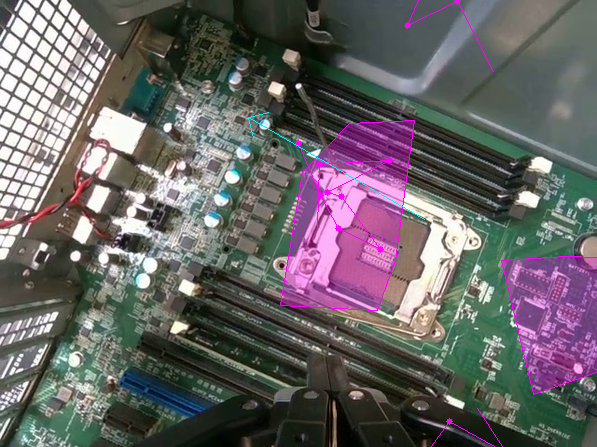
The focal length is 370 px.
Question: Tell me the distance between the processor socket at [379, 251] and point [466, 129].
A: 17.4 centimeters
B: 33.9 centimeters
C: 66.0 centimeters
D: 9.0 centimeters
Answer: D

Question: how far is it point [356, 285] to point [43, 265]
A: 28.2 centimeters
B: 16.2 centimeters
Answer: B

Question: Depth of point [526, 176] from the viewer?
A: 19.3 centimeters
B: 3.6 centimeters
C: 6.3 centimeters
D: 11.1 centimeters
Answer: A

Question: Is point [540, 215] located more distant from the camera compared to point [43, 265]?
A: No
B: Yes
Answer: B

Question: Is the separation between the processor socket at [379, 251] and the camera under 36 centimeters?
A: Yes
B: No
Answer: A

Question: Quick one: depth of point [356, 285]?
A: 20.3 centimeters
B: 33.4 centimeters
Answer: A

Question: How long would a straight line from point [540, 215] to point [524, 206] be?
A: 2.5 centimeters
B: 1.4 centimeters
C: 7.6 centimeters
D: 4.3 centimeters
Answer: A

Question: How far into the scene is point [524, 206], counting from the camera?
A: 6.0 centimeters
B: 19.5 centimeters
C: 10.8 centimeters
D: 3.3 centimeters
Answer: B

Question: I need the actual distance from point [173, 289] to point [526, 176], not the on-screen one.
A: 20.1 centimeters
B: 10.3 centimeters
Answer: A

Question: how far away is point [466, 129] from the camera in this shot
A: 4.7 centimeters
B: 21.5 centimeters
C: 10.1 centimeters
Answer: B

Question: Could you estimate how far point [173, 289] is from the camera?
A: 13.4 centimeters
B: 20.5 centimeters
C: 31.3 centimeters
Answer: B

